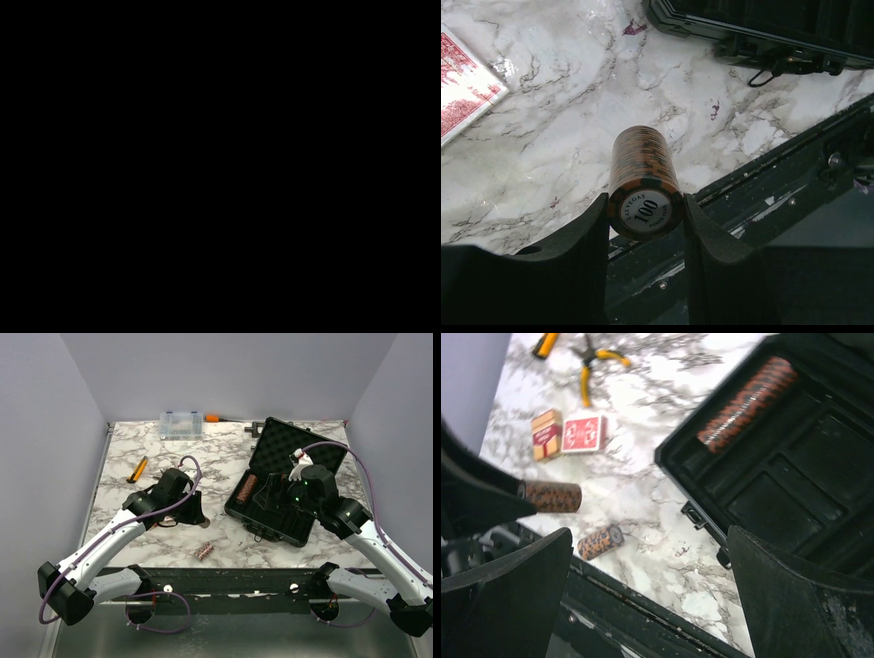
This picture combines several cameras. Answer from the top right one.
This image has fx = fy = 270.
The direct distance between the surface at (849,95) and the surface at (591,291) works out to 19 inches.
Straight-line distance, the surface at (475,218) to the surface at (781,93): 16 inches.
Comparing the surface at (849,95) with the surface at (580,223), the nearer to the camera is the surface at (580,223).
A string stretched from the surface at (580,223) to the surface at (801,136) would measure 15 inches.
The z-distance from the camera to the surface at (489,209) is 11 inches.
